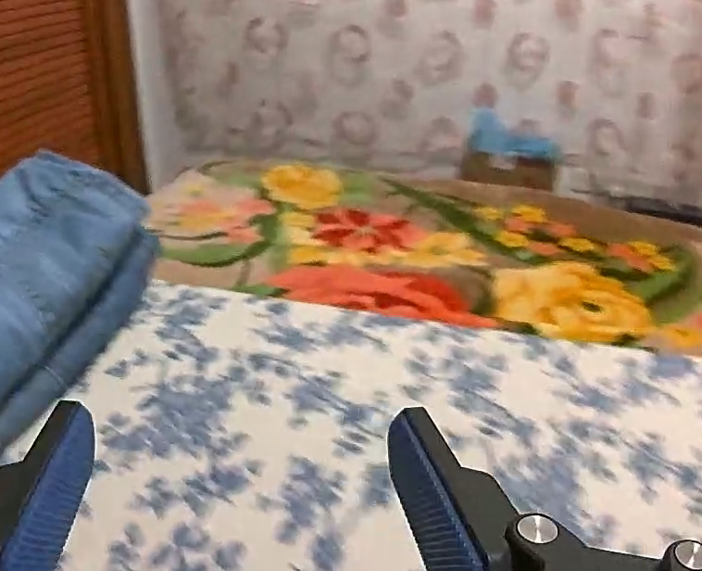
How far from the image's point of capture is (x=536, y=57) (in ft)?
5.895

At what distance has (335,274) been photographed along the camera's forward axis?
1.032 meters

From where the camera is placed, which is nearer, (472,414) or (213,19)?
(472,414)

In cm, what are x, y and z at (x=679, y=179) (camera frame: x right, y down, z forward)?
(121.8, -36.2, 181.4)

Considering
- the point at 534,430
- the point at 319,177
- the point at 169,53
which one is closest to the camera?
the point at 534,430

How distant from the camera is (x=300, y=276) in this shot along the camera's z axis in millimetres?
1029

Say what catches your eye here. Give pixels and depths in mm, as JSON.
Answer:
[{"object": "blue-flowered sheet", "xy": [349, 531], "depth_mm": 277}]

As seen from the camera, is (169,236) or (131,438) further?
(169,236)

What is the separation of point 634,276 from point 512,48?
108.1cm

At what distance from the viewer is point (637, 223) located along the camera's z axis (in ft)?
4.198

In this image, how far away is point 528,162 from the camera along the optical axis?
1774mm

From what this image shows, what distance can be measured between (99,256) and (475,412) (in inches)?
10.89

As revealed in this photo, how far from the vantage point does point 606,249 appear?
115.5 cm

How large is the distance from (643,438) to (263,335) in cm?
28.1

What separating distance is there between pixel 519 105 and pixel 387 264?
1.136m

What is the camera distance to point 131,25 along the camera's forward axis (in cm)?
199.7

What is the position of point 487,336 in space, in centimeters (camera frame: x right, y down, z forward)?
(10.4, 3.9, 42.3)

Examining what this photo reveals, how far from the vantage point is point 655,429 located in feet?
1.100
